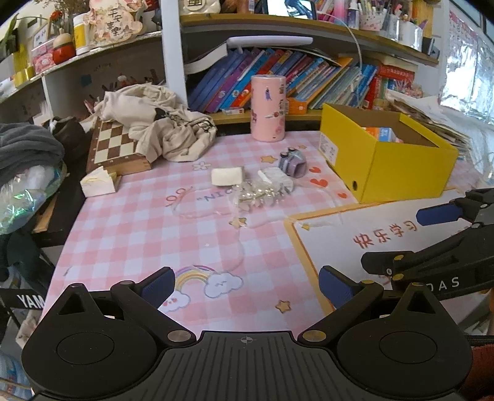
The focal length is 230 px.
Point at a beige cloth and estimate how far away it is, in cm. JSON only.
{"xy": [163, 123], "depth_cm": 44.5}
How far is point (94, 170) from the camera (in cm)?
38.2
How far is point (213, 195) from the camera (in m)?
0.390
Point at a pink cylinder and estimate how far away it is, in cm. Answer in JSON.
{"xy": [267, 107], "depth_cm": 49.7}
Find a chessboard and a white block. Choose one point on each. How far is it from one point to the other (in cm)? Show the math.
Chessboard: pixel (116, 147), depth ≈ 42.7 cm
White block: pixel (226, 175), depth ≈ 37.8 cm
Gap in the image plane ≈ 26.1 cm
Depth gap = 42.7 − 37.8 = 4.9 cm
Straight-line distance = √(gap in the image plane² + depth gap²) = √(26.1² + 4.9²) = 26.6 cm
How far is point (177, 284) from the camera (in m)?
0.258
